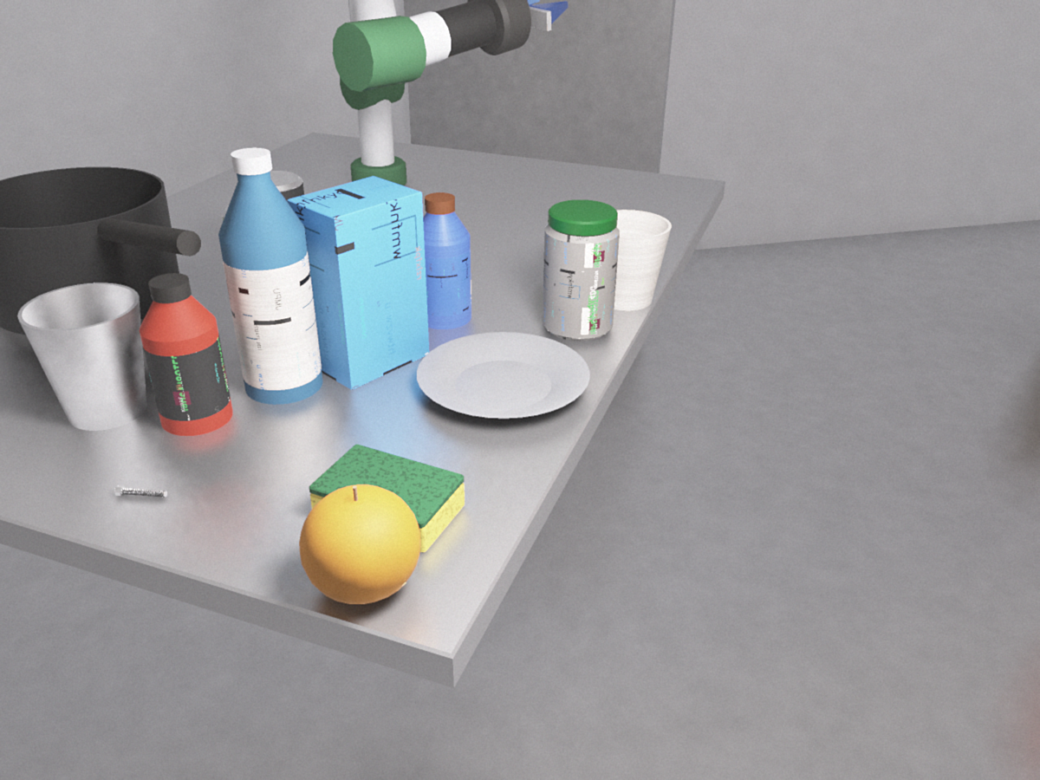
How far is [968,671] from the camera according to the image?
5.537ft

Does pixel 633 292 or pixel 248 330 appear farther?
pixel 633 292

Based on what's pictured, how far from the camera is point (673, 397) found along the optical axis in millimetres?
2549

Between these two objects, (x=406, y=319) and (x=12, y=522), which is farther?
(x=406, y=319)

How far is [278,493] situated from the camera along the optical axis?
26.33 inches

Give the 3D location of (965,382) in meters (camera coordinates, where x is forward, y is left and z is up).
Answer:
(2.643, -1.346, 0.022)

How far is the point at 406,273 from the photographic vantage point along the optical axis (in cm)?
79.8

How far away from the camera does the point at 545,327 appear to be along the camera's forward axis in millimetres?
899

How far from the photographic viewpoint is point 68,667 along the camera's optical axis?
1669 millimetres

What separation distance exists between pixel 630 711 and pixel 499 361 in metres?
0.998

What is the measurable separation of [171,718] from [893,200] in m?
3.320

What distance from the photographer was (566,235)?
0.835m

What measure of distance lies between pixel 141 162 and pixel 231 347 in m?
2.317

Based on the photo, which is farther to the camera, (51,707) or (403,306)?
(51,707)

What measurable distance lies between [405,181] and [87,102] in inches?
76.57

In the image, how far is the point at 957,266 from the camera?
134.72 inches

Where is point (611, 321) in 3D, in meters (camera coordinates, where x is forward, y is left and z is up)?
(0.894, -0.093, 0.070)
